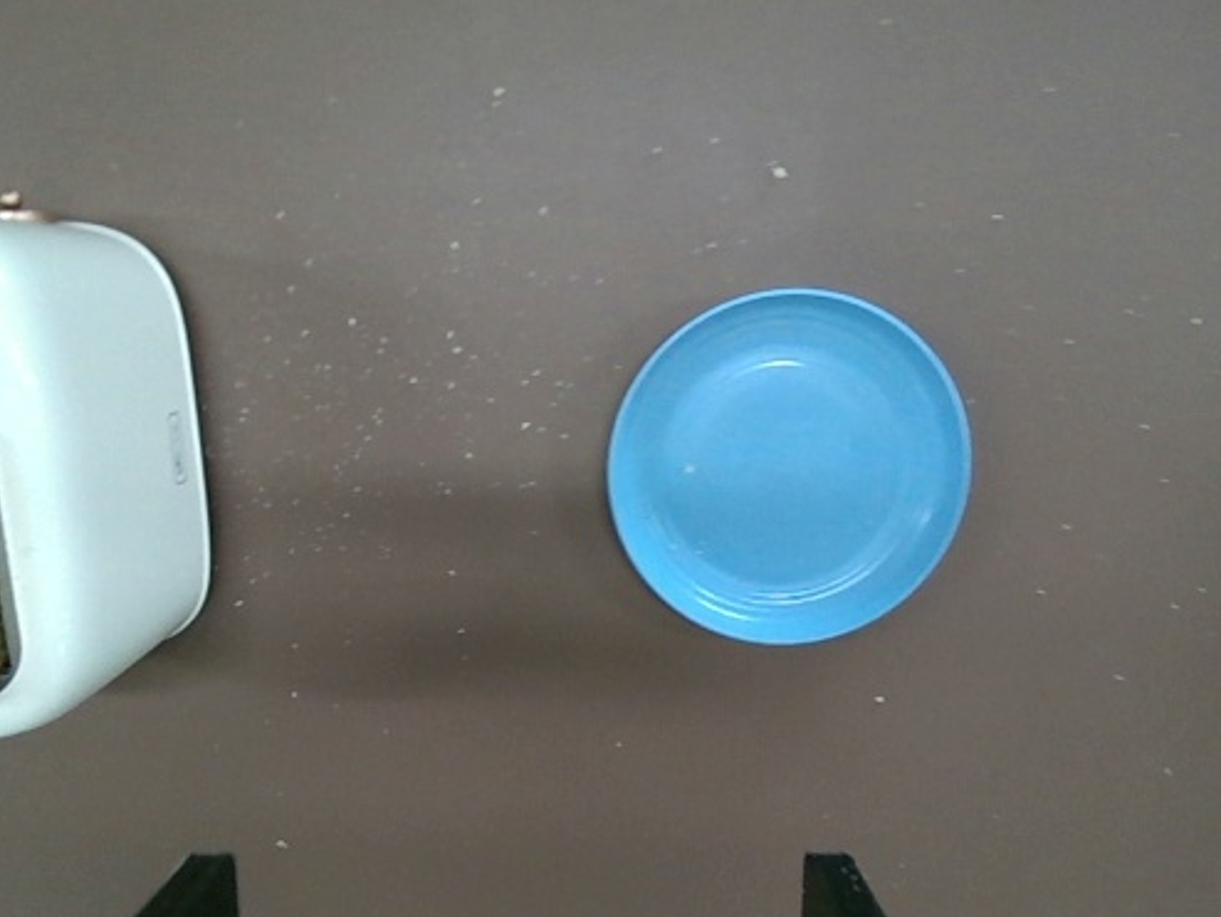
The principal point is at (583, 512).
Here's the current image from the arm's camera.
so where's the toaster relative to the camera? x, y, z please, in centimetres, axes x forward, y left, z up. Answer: 37.5, 22.3, 7.7
